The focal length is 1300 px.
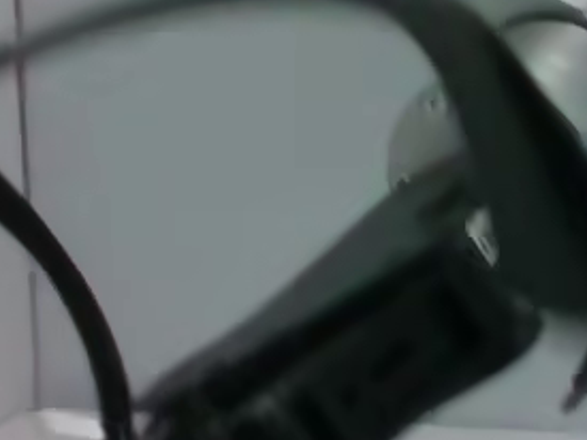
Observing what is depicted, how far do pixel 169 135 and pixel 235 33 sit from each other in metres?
0.07

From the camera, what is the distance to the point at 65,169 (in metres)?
0.81

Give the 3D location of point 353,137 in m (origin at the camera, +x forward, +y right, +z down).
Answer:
(0.760, 0.035, -0.048)

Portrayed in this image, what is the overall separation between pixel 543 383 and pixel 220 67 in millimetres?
265

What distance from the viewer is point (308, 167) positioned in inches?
30.34

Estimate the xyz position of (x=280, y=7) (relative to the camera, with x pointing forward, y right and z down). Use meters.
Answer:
(0.759, -0.008, -0.125)

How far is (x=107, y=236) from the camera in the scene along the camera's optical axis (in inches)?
32.02

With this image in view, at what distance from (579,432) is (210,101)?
0.29 m

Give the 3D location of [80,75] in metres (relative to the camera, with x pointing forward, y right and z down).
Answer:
(0.802, -0.129, -0.088)

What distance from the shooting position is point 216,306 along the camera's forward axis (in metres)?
0.80

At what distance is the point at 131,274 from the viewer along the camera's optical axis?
2.667 feet

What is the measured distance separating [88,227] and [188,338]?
3.63 inches

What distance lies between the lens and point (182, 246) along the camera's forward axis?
801 millimetres

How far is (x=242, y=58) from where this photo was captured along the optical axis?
2.531 feet

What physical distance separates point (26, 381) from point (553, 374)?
0.32 m

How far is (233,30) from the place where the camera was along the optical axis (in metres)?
0.77

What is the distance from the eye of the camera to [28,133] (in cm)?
81.6
